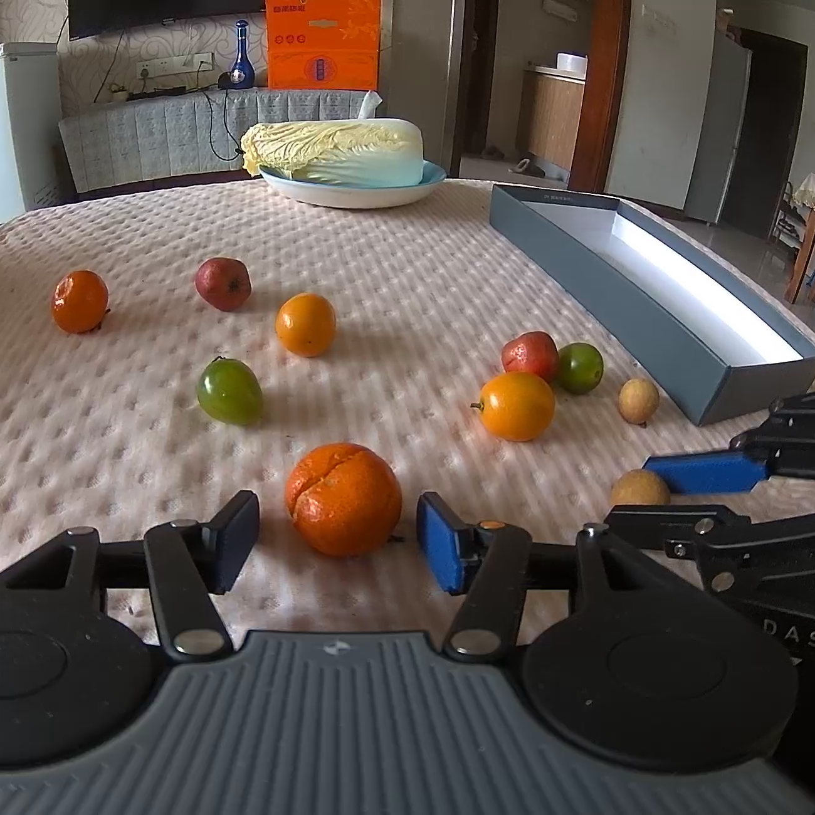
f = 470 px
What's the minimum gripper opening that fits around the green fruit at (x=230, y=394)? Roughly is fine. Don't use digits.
One inch
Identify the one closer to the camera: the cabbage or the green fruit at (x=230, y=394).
The green fruit
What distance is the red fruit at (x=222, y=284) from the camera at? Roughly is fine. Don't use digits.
Eleven inches
